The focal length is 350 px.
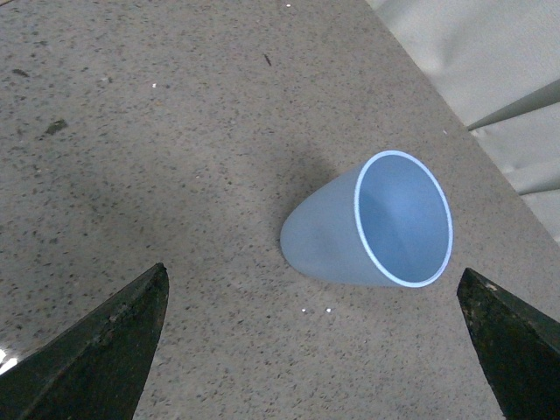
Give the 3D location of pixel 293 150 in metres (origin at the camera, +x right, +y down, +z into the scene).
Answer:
(0.012, -0.056, 0.297)

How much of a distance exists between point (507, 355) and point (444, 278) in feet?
0.99

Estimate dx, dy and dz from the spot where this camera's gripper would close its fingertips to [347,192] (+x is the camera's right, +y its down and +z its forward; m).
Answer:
(0.026, -0.031, 0.086)

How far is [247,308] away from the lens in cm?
24.5

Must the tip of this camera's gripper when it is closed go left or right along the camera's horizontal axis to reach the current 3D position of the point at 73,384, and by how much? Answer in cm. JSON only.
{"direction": "left", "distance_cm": 4.7}

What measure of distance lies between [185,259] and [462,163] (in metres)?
0.36

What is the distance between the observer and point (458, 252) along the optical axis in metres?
0.38

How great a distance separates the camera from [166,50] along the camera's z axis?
26.0 centimetres

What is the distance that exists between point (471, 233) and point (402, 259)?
226mm

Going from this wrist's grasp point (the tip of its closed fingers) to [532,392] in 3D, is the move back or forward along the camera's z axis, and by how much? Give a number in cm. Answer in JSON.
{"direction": "back", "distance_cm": 2.6}

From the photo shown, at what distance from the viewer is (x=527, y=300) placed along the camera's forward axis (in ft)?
1.40

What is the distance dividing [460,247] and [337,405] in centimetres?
22.6

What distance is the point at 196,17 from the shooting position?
0.920 ft

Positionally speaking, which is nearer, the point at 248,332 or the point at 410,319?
the point at 248,332

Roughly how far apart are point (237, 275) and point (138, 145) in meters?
0.11

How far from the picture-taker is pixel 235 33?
296 mm

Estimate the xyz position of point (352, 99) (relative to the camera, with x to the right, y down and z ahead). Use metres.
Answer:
(0.073, -0.117, 0.350)

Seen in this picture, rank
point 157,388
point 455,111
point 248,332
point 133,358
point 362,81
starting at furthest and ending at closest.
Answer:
point 455,111 → point 362,81 → point 248,332 → point 157,388 → point 133,358

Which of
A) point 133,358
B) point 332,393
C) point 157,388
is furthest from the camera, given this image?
point 332,393

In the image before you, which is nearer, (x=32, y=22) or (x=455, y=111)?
(x=32, y=22)

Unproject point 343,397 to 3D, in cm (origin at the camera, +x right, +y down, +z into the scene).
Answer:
(4.9, 13.9, 26.6)

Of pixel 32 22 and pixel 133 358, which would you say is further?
pixel 32 22

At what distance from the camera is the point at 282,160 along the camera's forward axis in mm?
288

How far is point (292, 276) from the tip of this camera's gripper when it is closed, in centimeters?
16.9

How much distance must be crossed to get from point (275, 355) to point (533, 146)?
39.6cm

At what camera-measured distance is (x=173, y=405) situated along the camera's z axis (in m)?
0.21

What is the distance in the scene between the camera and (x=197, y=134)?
256 millimetres
